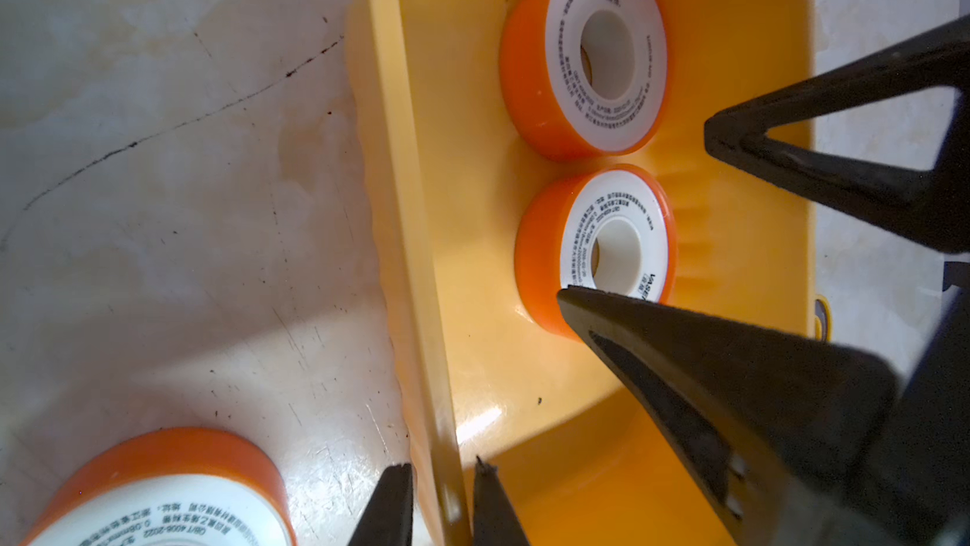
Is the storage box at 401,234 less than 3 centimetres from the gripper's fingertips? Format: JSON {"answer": false}
